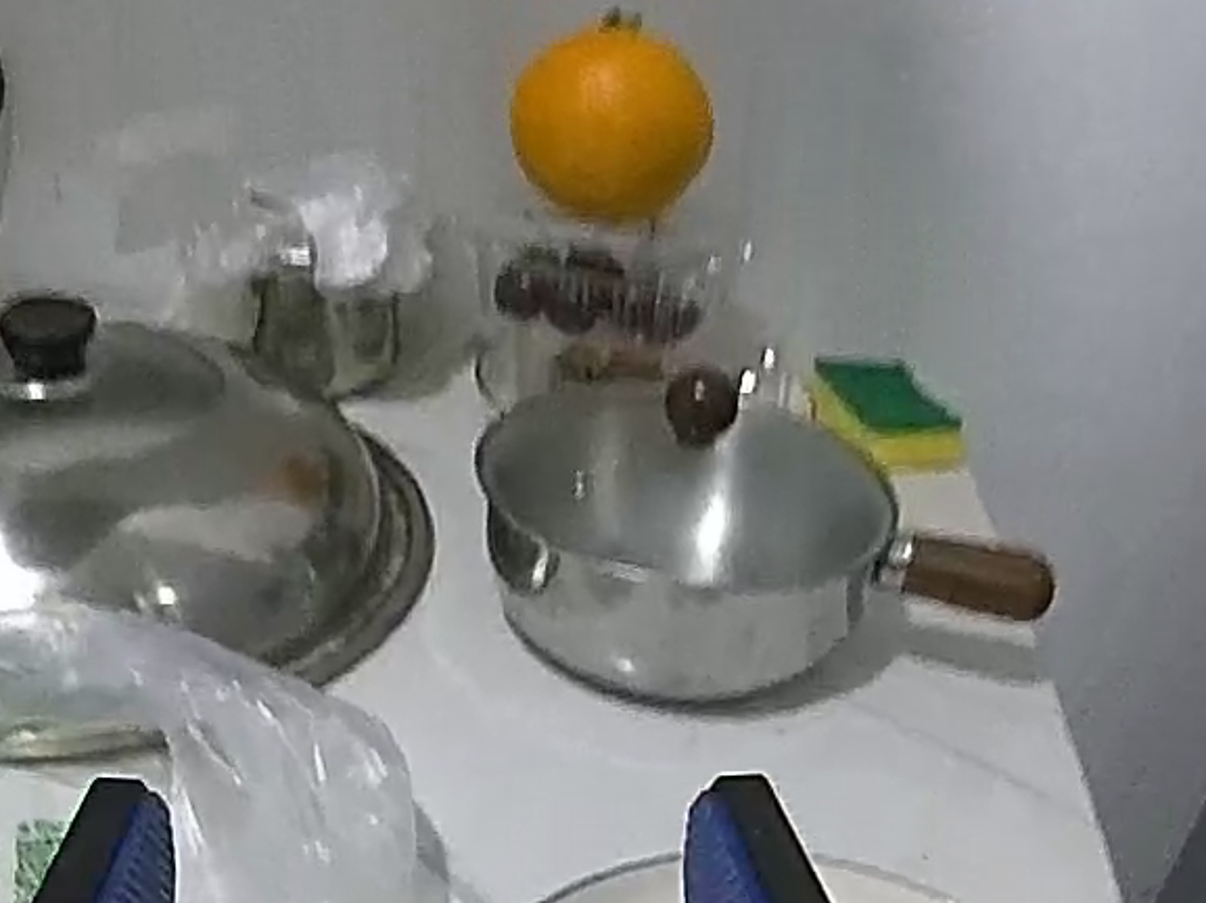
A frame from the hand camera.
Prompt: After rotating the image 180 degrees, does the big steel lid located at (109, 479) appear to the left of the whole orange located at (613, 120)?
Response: No

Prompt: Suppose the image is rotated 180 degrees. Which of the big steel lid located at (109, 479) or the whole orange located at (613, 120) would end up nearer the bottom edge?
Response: The whole orange

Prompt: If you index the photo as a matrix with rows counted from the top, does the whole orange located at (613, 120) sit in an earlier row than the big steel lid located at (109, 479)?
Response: Yes

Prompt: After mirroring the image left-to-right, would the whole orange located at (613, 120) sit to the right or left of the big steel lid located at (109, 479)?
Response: Left

